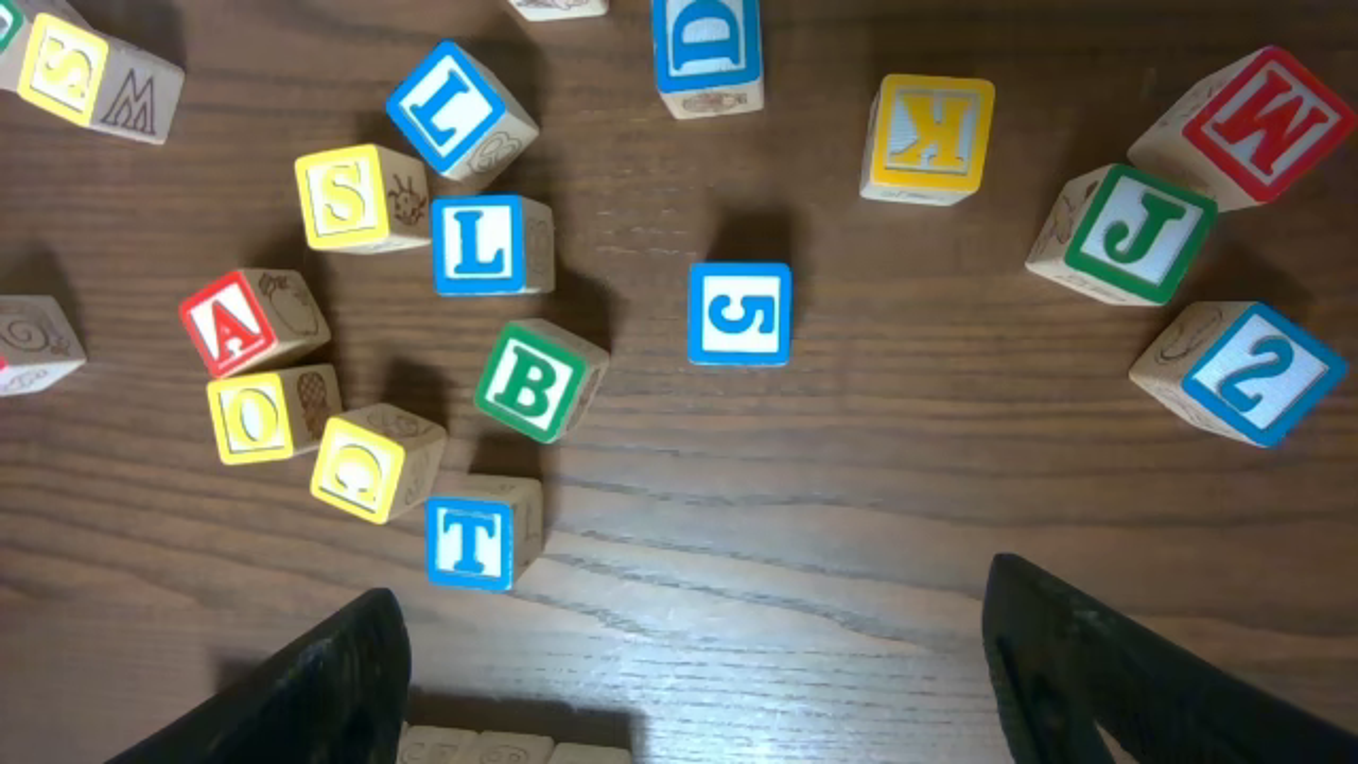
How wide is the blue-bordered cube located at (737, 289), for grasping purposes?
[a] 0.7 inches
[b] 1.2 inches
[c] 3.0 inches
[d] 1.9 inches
[b]
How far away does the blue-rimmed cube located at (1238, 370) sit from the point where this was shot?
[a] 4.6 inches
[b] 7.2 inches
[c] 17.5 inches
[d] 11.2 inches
[b]
